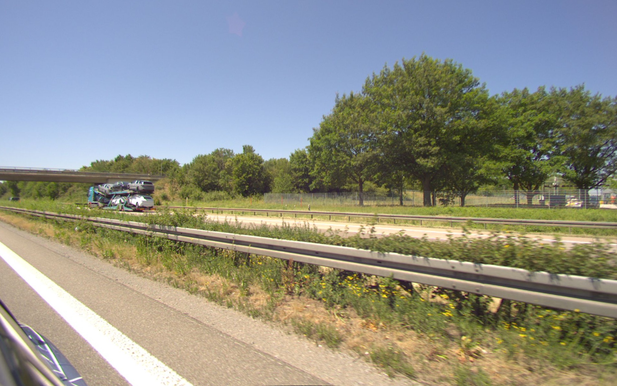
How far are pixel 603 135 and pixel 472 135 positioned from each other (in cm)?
1407

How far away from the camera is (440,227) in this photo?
20679 mm

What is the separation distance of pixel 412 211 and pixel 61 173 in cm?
7349

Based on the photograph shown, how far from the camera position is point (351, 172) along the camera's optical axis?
47259mm

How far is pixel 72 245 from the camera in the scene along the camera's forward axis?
9833 mm

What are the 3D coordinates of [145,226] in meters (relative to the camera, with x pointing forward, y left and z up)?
(8.24, 4.07, -0.87)

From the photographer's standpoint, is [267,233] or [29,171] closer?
[267,233]

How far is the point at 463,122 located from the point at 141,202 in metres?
37.3

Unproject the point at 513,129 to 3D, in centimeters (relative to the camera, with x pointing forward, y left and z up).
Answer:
(3631, -2376, 684)

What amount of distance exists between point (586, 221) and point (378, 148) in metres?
24.2

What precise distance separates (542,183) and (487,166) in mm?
25268

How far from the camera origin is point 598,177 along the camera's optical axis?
38.2 m

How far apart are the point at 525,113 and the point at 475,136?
1075cm

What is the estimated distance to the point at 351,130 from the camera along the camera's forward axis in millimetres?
37913

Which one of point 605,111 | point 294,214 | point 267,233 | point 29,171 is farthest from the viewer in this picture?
point 29,171

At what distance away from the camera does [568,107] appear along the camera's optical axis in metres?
39.4

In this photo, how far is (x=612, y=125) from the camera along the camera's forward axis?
3689 cm

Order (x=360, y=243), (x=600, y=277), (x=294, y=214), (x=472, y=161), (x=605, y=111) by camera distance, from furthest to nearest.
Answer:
(x=605, y=111), (x=472, y=161), (x=294, y=214), (x=360, y=243), (x=600, y=277)

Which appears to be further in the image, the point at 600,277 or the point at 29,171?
the point at 29,171

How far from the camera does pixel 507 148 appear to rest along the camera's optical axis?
36.4 meters

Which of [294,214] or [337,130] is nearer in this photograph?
[294,214]

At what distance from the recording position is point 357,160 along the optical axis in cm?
4338

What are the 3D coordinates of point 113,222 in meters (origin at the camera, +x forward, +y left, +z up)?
(9.91, 5.88, -0.92)
